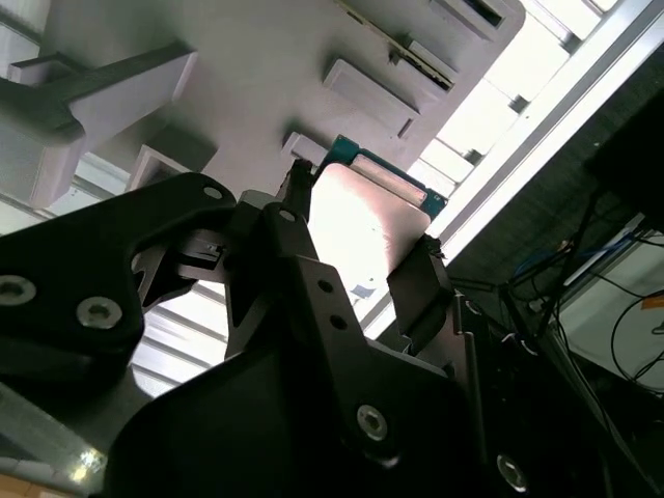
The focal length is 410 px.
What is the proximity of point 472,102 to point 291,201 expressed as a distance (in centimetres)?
17.5

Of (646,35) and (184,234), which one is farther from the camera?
(646,35)

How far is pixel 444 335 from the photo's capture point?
110mm

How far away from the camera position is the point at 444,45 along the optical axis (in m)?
0.223

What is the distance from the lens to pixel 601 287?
1.164 m

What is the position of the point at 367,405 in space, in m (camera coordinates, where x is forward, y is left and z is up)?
(0.065, -0.006, -0.025)

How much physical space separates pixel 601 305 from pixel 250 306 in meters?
1.381

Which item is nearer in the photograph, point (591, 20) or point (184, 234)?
point (184, 234)

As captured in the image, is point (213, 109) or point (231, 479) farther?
point (213, 109)

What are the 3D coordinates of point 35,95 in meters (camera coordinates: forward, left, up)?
(0.120, 0.087, 0.045)

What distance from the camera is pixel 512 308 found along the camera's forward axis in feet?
3.766

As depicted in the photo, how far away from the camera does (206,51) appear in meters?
0.228

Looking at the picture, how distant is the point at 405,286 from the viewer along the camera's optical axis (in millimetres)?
143

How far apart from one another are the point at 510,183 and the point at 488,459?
0.239 m

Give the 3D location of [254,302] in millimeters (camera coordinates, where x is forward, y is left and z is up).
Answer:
(97, 18, -13)

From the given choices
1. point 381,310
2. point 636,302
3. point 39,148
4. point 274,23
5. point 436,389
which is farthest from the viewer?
point 636,302

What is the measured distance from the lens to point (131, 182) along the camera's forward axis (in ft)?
0.752

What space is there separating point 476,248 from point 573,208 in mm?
288

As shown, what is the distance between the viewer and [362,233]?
14.6 cm

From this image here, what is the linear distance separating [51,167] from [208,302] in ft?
0.746

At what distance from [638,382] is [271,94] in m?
1.663

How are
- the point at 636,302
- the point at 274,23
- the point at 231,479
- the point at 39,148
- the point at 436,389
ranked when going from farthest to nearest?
the point at 636,302, the point at 274,23, the point at 39,148, the point at 436,389, the point at 231,479

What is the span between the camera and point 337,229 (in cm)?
14.3
